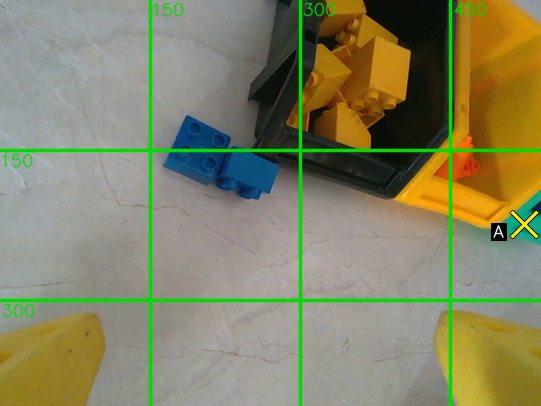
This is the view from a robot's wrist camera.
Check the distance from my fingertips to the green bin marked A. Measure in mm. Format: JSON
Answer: {"value_mm": 327}
